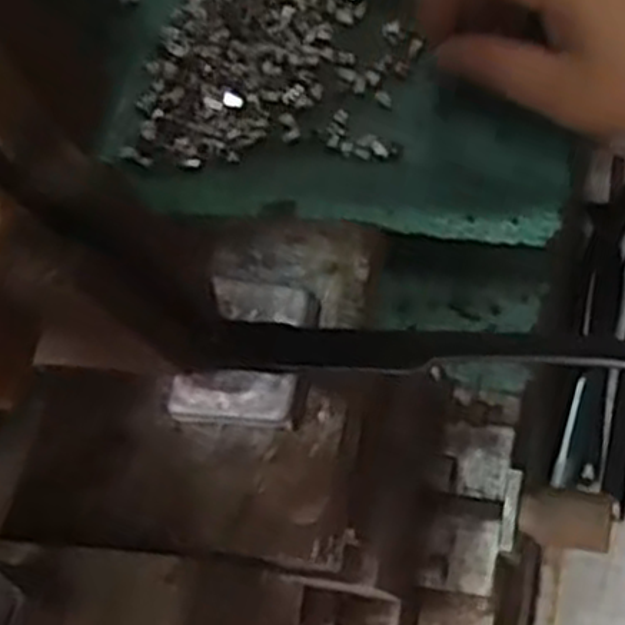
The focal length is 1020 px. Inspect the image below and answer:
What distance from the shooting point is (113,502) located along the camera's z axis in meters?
0.24

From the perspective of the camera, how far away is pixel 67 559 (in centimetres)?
22.8

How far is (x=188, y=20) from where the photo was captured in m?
0.46

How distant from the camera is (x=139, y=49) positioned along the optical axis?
462 mm

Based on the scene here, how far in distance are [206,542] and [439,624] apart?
13.9cm

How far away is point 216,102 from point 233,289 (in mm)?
228

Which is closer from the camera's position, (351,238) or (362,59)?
(351,238)

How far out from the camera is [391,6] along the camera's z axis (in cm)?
45.7

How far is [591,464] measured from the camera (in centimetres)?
40.2

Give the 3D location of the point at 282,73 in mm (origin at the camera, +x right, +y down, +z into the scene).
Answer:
(-13, -106, 453)

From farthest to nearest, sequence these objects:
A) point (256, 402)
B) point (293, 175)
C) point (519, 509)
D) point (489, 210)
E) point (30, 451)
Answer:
1. point (293, 175)
2. point (489, 210)
3. point (519, 509)
4. point (30, 451)
5. point (256, 402)

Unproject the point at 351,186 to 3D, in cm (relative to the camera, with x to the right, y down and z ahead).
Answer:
(1.6, -5.0, 40.8)

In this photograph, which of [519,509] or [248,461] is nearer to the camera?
[248,461]

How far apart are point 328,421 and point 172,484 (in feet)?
0.12

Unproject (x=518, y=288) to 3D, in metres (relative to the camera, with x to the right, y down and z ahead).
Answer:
(0.082, -0.010, 0.399)

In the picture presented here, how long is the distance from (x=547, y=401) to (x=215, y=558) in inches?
7.36

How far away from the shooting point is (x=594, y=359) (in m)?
0.20

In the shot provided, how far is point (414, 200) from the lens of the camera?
398 millimetres

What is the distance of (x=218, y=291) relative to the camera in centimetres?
23.7

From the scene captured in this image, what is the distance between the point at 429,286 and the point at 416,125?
0.07 metres

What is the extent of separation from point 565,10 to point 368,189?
4.30 inches

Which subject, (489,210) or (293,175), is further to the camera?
(293,175)

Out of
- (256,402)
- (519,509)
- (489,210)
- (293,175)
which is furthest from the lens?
(293,175)
